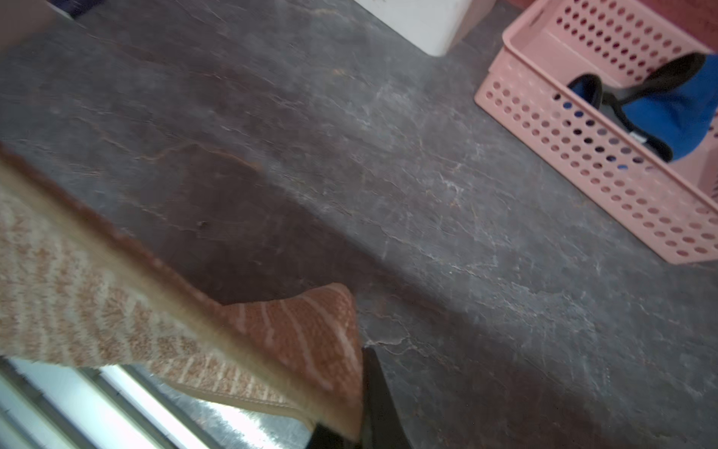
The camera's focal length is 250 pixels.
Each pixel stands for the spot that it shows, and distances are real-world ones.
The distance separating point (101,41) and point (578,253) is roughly 62.3 centimeters.
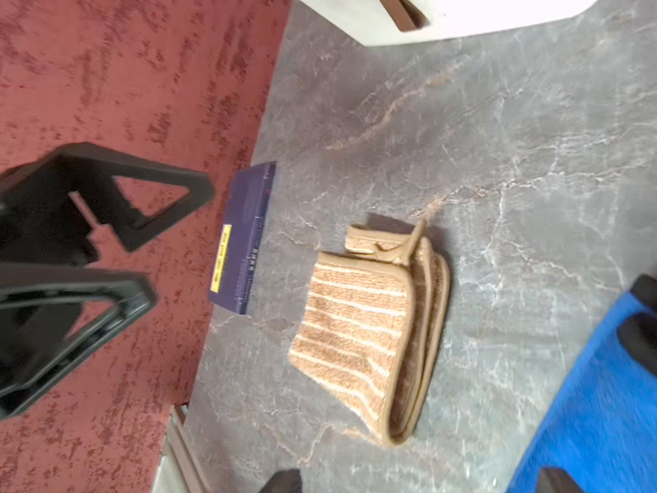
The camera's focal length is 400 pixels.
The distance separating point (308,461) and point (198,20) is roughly 56.0 centimeters.
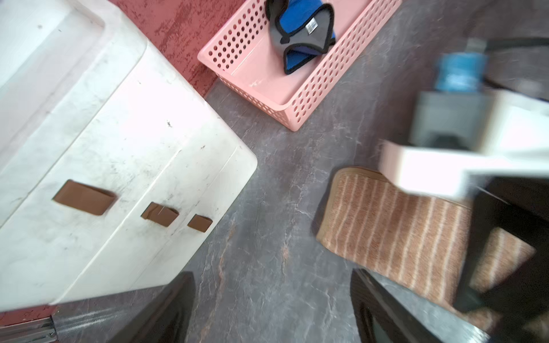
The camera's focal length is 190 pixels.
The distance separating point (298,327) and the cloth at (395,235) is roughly 16.9 centimeters.
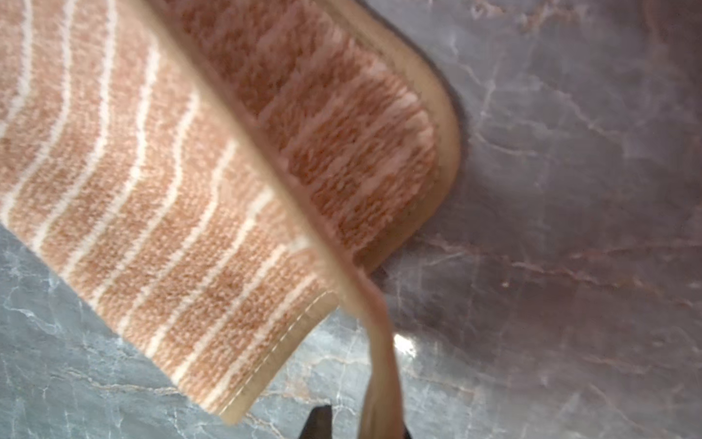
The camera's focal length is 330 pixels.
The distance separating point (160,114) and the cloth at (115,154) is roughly 2.3 centimeters.
